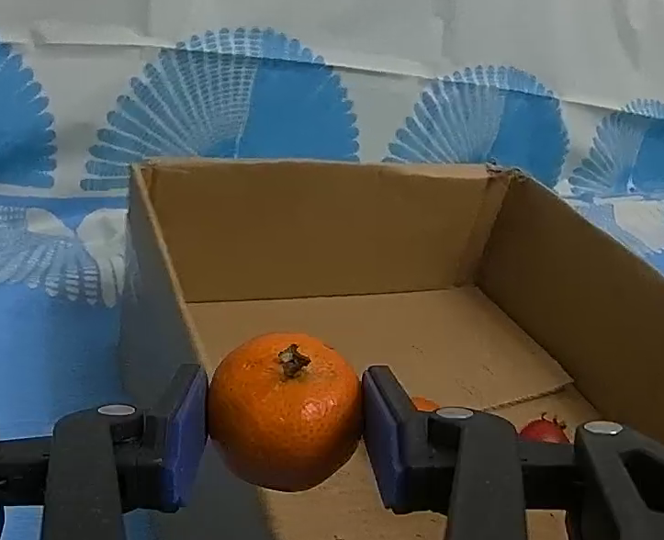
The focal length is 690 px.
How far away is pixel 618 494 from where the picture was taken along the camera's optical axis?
0.078m

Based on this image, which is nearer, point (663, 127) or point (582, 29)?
point (582, 29)

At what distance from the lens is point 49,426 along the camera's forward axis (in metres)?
0.364

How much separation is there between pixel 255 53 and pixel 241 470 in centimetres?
51.3

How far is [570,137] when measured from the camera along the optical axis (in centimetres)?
81.5

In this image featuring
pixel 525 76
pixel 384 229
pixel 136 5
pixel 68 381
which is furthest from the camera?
pixel 525 76

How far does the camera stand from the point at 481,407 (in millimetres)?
413

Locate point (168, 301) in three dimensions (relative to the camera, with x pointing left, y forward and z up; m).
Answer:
(0.069, 0.283, -0.014)

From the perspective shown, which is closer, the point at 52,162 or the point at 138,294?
the point at 138,294

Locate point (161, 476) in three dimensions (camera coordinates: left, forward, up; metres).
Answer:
(0.026, 0.101, -0.032)

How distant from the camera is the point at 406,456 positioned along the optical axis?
10.6cm

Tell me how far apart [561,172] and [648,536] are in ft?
2.687

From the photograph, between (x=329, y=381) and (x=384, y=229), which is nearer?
(x=329, y=381)

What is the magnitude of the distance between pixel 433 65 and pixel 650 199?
1.283 feet

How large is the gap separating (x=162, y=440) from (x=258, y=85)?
54.1 cm

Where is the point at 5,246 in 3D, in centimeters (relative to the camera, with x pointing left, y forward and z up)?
(25.9, 50.0, 1.6)

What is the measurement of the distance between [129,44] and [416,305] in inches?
12.54

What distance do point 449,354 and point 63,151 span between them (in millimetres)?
353

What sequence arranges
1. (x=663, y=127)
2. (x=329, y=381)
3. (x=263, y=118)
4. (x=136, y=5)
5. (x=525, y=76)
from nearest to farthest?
(x=329, y=381) < (x=136, y=5) < (x=263, y=118) < (x=525, y=76) < (x=663, y=127)

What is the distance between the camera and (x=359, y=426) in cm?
14.7

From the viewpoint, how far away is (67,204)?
56.0 cm

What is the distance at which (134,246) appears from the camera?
365 millimetres

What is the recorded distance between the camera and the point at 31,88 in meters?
0.511
